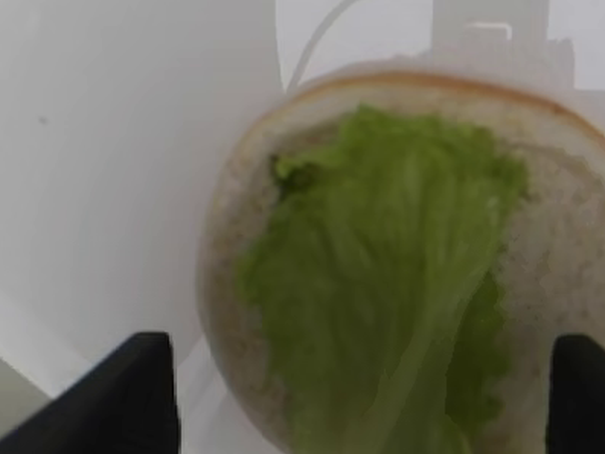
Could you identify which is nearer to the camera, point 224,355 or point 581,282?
point 581,282

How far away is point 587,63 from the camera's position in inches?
5.19

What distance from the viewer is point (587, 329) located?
0.14 metres

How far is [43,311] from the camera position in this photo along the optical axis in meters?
0.18

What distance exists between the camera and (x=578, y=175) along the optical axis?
0.414ft

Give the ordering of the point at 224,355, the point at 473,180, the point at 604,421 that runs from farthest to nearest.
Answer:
1. the point at 224,355
2. the point at 473,180
3. the point at 604,421

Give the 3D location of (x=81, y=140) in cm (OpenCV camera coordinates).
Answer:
(-4.6, -1.8, 16.1)

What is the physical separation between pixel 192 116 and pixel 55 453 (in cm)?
8.0

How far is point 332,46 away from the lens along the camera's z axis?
14.1cm

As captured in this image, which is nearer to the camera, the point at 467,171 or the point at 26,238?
the point at 467,171

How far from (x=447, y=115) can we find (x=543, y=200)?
0.075 ft

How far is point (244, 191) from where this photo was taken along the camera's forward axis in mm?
142

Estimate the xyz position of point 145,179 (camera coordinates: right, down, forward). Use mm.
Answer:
(-33, -10, 160)

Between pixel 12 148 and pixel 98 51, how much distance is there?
3.0cm

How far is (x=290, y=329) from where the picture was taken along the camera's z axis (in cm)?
13.7

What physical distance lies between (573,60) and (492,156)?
0.083ft

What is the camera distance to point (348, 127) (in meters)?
0.13
